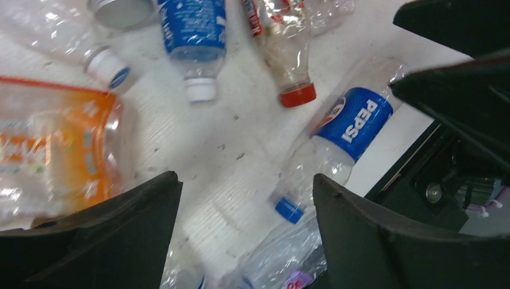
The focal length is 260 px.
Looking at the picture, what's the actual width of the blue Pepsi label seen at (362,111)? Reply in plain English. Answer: Approximately 59mm.
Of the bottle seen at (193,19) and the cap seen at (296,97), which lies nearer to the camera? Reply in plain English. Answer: The bottle, I think.
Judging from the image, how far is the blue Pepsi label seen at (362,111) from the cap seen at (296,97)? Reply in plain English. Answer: Best guess: 74mm.
